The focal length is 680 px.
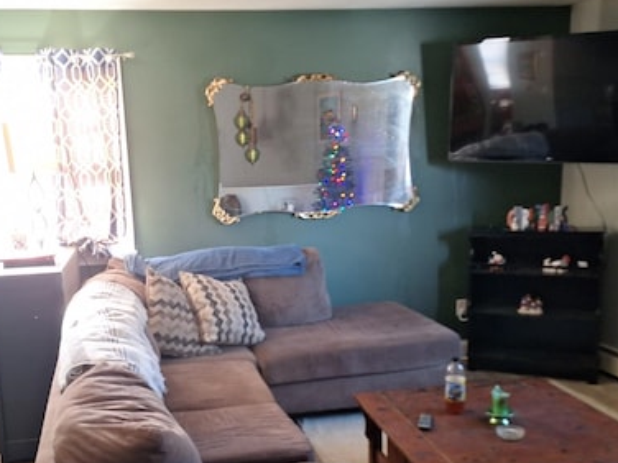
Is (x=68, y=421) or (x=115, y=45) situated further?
(x=115, y=45)

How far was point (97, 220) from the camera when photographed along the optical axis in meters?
4.01

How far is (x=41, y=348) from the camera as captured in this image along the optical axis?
3.17 m

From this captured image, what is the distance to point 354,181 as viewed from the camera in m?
4.45

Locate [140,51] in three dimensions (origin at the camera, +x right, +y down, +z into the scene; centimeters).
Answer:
(-101, -107, 407)

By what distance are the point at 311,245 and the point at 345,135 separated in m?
0.74

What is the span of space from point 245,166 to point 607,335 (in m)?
2.54

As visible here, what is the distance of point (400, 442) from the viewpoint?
8.30 ft

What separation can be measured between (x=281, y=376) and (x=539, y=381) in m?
1.25

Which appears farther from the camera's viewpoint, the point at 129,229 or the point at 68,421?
the point at 129,229

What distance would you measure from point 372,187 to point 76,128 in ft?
6.18

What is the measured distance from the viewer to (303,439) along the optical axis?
2439 millimetres

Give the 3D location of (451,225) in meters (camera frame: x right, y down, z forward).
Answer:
(0.96, -0.03, 4.72)

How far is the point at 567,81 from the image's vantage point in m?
4.14

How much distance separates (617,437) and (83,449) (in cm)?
196

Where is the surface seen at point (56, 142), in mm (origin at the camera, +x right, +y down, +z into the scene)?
(-1458, -516, 3870)

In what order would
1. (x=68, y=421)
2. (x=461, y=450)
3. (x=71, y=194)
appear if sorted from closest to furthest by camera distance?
(x=68, y=421), (x=461, y=450), (x=71, y=194)

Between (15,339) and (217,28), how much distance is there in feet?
7.24

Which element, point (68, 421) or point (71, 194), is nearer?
point (68, 421)

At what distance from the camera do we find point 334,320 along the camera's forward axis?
4.05 m

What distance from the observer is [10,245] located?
12.7 ft

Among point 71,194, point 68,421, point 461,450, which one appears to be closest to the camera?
point 68,421

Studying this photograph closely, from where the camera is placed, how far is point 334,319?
4093 mm
